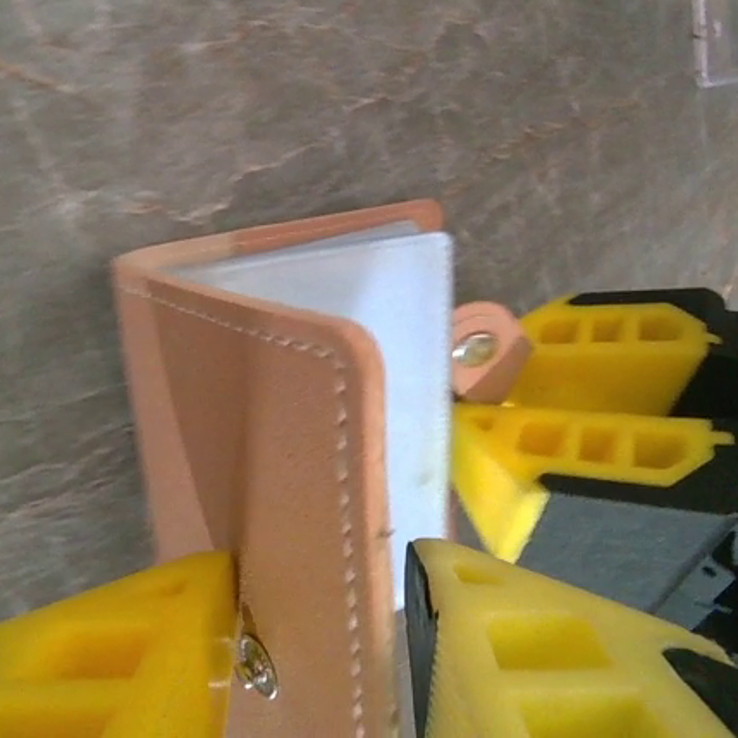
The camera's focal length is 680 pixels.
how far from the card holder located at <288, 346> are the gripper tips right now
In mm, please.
36
